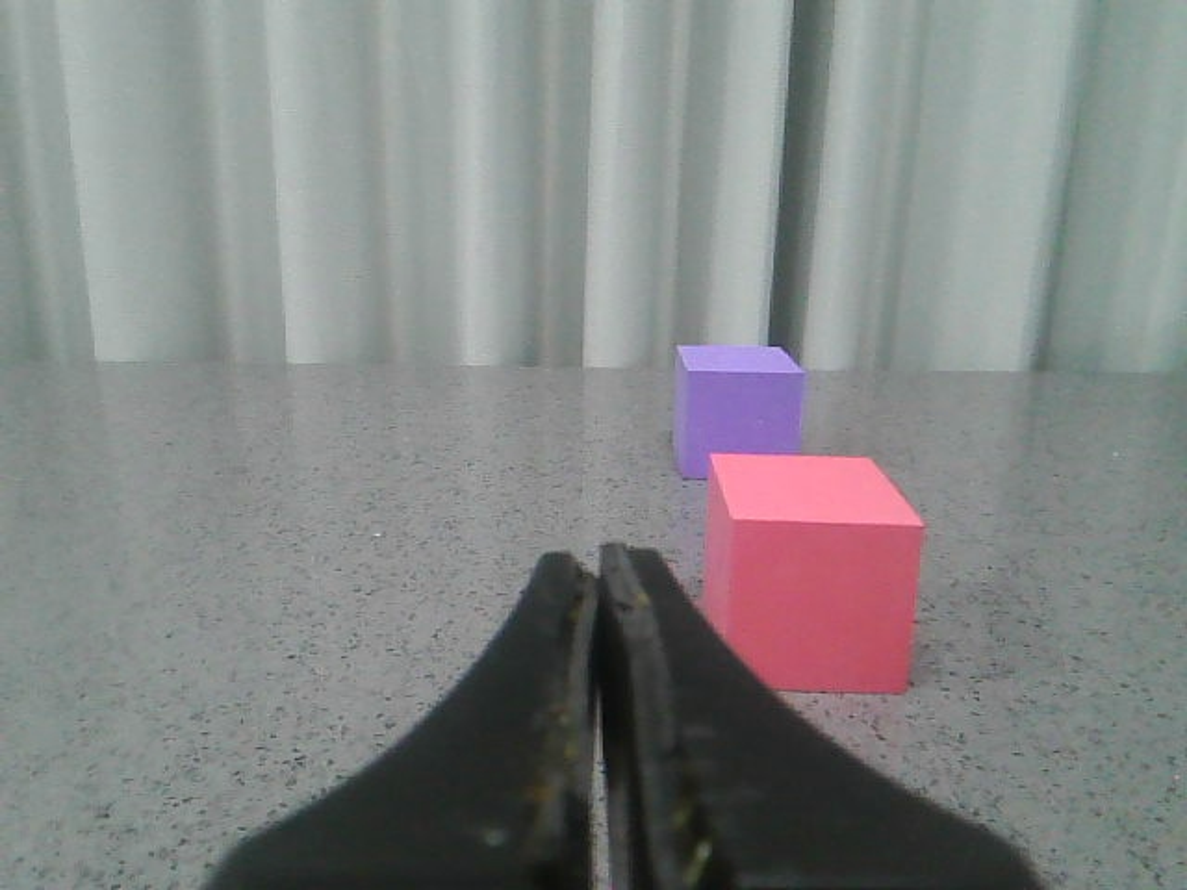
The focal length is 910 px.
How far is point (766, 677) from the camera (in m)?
0.30
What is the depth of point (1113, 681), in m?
0.32
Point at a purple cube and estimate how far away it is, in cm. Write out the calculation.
Position in the image: (739, 394)
Endpoints: (676, 410), (800, 414)
Span in the image = sqrt((800 - 676)^2 + (414 - 410)^2) = 124 px
True span ≈ 6.4 cm
Distance = focal length * true span / span in the image = 910 * 6.4 / 124 = 47.0 cm
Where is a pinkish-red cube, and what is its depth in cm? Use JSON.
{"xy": [813, 538], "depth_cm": 28.9}
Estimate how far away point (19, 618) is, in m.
0.34
